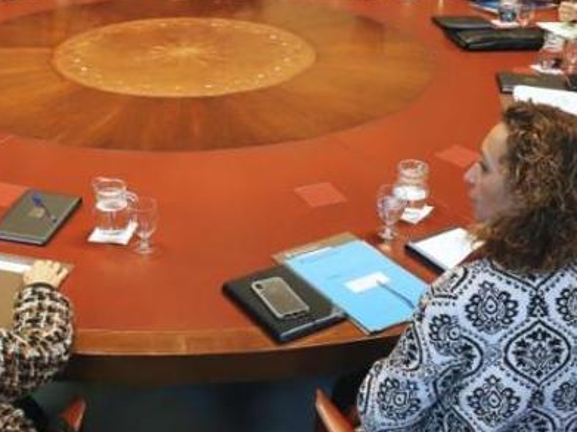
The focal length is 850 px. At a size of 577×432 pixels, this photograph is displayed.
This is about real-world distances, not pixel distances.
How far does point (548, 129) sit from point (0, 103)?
6.62ft

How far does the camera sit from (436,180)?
2427mm

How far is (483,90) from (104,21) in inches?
69.9

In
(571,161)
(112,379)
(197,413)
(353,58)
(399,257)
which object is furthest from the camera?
(353,58)

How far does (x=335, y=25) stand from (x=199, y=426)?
2.00m

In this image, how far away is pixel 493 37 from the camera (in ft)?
11.5

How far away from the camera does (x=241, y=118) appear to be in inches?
112

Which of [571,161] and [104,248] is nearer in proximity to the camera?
[571,161]

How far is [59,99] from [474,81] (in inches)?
59.6

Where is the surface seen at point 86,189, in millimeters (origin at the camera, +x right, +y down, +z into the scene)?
(-564, -74, 2340)

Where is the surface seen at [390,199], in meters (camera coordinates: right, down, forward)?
(0.25, -0.04, 2.14)

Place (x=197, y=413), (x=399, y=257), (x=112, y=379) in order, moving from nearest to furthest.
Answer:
(x=112, y=379) → (x=399, y=257) → (x=197, y=413)

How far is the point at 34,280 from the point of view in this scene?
5.97ft

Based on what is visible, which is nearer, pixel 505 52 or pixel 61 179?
pixel 61 179

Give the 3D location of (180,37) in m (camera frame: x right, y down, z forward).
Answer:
(-0.47, -0.78, 3.67)

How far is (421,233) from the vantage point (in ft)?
7.16

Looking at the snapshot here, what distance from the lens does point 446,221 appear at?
2.24 meters

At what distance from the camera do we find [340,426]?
5.62ft

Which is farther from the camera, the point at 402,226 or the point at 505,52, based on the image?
the point at 505,52

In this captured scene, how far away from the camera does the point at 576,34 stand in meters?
3.74

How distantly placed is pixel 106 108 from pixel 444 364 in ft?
5.81

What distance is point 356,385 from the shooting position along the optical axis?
2.11m

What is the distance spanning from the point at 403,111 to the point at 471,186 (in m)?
1.23
